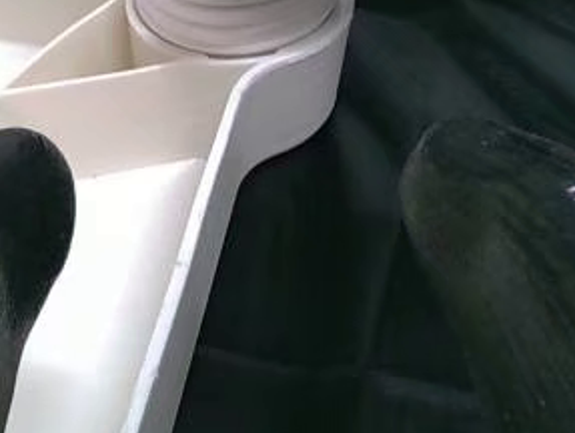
**Tell me the distance from the viewpoint to the surface at (277, 323). (in cm)**
About 16.9 centimeters

**Can you estimate how far the surface at (151, 379) is from the surface at (1, 325) in cm?**
About 4.7 centimeters

**I'm trying to figure out how much farther back the surface at (529, 55) is than the surface at (1, 325). Any idea in cm?**
About 14.9 centimeters

**What's the z-distance of the surface at (241, 363) from the camera in cm?**
About 16.2 centimeters

**The surface at (277, 233) and the surface at (529, 55): distance in cm?**
About 9.0 centimeters

**Please verify whether the lens is less than 40 centimeters from the surface at (277, 233). Write 1 for yes and 0 for no.**
1

**distance camera the surface at (151, 379)
(in cm)**
About 11.8 centimeters

